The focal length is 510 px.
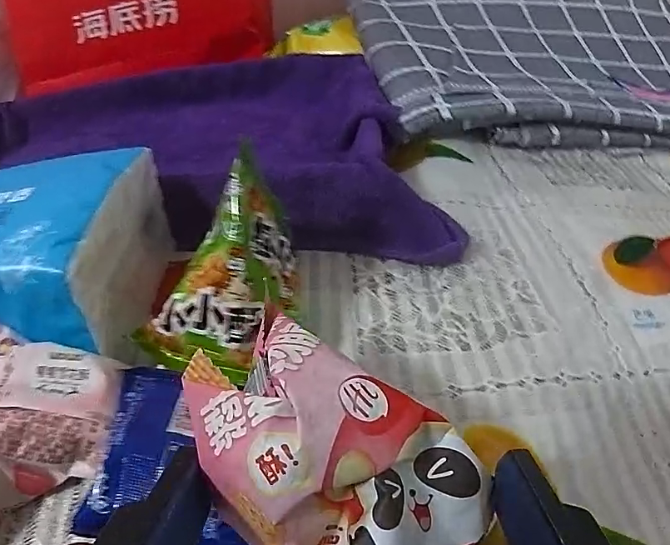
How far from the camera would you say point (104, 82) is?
388mm

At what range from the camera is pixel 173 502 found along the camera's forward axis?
0.272 ft

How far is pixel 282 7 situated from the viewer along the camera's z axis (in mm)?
456

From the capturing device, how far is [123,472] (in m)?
0.12

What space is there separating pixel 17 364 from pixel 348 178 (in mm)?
149

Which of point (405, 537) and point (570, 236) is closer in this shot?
point (405, 537)

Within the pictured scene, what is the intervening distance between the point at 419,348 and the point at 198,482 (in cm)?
10.8

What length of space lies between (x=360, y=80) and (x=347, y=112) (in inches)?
1.67

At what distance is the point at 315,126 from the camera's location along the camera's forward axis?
332 millimetres

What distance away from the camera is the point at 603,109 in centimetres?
30.6

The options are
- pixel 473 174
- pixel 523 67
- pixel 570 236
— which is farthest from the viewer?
pixel 523 67

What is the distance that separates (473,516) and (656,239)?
0.682 ft

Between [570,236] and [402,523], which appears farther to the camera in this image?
[570,236]

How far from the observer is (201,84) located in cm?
38.5

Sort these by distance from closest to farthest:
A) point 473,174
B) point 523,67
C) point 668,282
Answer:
point 668,282 < point 473,174 < point 523,67

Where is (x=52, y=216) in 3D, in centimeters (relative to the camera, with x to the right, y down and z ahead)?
(-10.0, -2.2, 16.2)

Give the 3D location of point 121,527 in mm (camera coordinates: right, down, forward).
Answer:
(-37, 43, 75)

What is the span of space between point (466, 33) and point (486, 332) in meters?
0.29

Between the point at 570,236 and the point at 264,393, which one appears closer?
the point at 264,393

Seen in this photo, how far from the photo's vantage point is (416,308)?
7.87 inches

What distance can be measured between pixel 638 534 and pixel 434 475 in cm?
7.9

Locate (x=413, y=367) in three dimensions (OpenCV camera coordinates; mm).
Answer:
(27, 33, 177)

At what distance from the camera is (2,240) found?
15.4 centimetres
